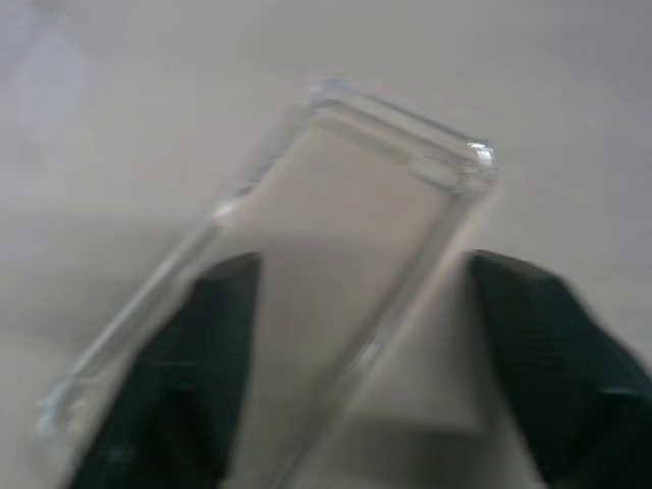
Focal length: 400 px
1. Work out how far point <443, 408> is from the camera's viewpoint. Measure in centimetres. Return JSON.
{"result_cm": 8.6}
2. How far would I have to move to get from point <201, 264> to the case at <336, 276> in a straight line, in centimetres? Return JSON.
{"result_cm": 3.5}
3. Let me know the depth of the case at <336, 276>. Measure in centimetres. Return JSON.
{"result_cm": 10.1}
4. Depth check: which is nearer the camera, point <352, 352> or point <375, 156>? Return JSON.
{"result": "point <352, 352>"}
